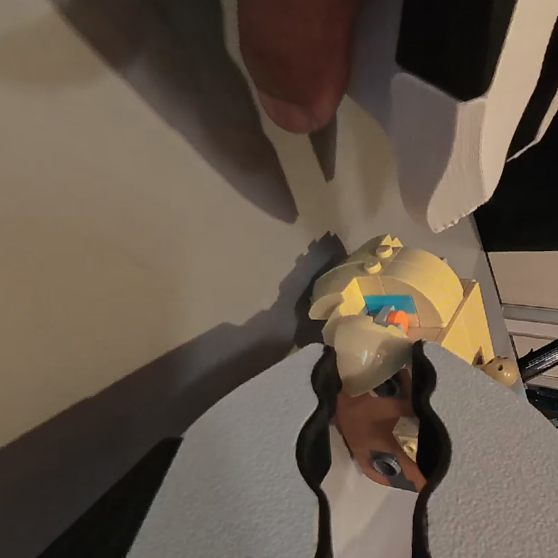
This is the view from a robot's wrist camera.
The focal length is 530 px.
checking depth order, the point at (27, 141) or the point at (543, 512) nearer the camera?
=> The point at (543, 512)
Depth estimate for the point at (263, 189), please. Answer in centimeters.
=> 16.1 centimeters
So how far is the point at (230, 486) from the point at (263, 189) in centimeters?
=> 9.8 centimeters
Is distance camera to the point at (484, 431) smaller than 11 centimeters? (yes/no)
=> Yes
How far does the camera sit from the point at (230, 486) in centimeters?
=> 8.1 centimeters
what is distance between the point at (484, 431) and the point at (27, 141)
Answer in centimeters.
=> 9.7 centimeters
